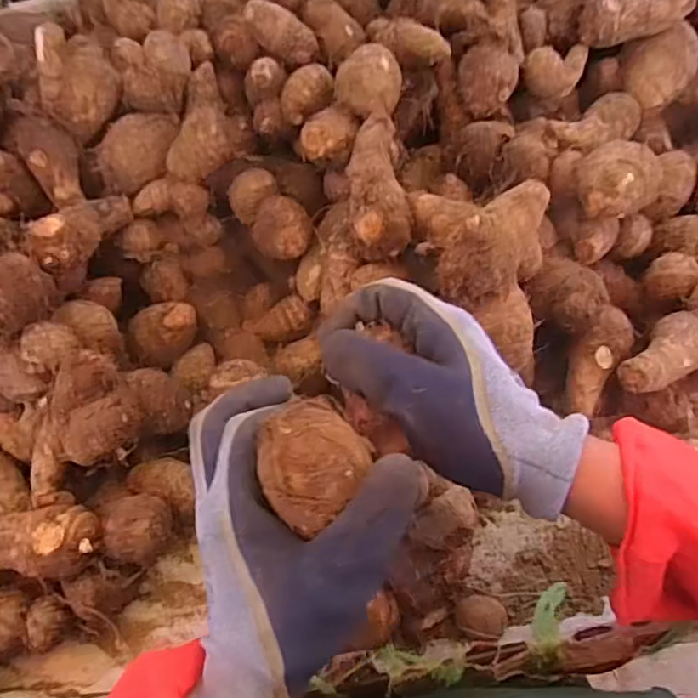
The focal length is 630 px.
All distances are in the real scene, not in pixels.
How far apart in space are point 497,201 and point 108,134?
31.2 centimetres

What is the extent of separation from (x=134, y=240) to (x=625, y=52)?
1.468 ft

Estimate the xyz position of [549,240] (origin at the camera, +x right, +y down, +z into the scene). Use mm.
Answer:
(154, -83, 488)

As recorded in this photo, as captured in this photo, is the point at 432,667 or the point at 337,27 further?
the point at 337,27

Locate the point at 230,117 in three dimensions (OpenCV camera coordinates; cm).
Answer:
(-10.4, -20.2, 56.2)

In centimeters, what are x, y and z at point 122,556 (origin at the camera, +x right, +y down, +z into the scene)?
(-14.7, 13.5, 39.8)

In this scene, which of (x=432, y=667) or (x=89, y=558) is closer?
(x=432, y=667)

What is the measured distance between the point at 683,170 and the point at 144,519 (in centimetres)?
48.6

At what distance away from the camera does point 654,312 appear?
51.5 cm

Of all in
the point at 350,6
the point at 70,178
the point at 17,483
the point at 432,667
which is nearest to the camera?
the point at 432,667

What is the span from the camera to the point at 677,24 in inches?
20.60

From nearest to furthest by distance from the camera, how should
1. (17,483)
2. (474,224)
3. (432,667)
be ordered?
(432,667), (474,224), (17,483)

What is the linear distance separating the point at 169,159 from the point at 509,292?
0.287 metres

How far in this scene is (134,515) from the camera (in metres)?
0.407

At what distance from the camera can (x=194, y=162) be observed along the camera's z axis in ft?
1.637

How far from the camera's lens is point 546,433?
0.286 meters

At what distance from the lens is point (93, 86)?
0.504 metres

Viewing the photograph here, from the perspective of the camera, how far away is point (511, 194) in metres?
0.411

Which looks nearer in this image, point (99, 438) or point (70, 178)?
point (99, 438)

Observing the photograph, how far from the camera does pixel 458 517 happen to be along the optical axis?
0.388 metres

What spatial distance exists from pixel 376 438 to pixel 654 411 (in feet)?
0.857

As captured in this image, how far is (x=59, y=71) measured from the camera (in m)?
0.517

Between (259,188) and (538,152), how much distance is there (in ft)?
0.707
